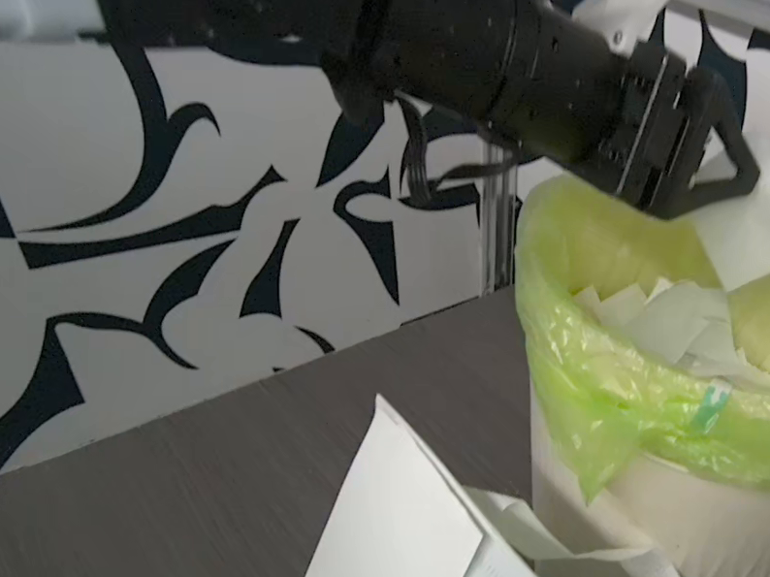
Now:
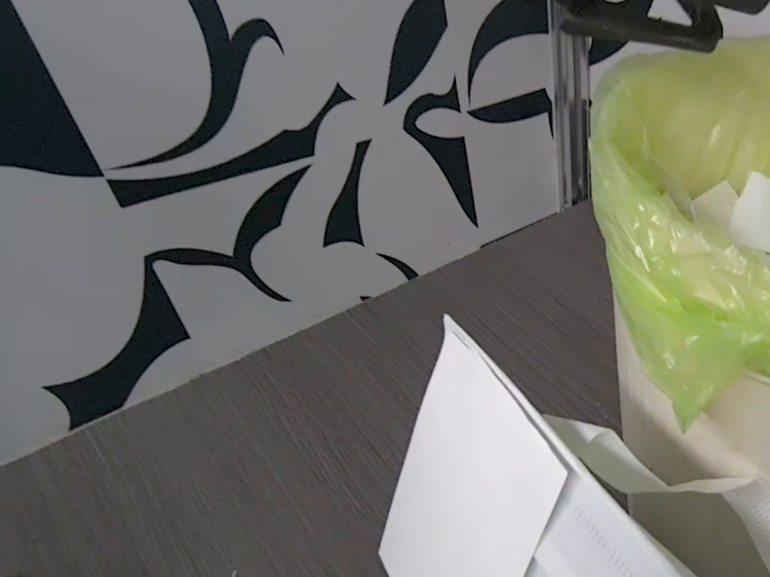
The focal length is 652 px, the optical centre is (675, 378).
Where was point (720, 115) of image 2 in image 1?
[630, 233]
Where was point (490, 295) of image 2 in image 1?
[410, 372]
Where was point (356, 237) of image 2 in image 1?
[274, 309]
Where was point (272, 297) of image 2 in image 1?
[180, 364]
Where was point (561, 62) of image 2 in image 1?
[490, 160]
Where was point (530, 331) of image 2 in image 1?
[446, 409]
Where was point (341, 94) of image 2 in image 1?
[273, 175]
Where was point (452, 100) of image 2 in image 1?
[383, 187]
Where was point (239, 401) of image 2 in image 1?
[134, 470]
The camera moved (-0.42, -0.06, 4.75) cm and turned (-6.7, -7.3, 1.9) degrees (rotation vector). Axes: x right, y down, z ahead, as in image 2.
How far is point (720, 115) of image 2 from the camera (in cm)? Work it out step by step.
Same point in image 1: (630, 233)
Lens distortion: small, but non-square pixels can throw off triangulation
Estimated depth ≈ 42.0 cm
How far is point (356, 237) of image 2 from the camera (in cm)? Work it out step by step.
Same point in image 1: (274, 309)
Lens distortion: small, but non-square pixels can throw off triangulation
Estimated depth ≈ 70.5 cm
